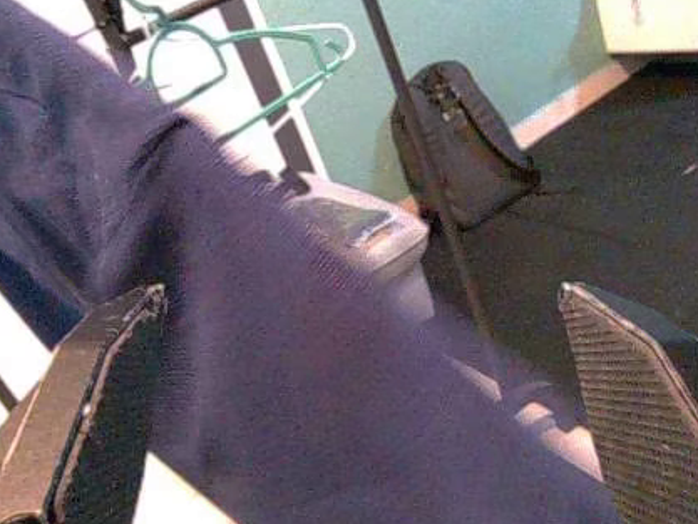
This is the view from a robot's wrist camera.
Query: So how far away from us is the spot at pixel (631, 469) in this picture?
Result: Estimated at 9.4 cm.
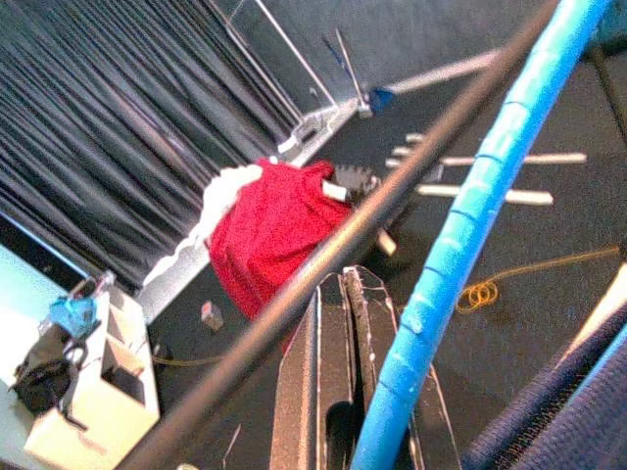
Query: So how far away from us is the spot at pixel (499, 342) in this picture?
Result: Estimated at 104.1 cm.
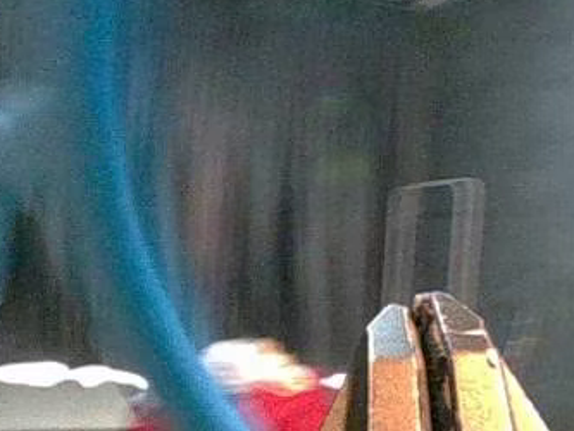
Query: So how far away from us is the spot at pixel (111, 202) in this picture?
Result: Estimated at 7.3 cm.
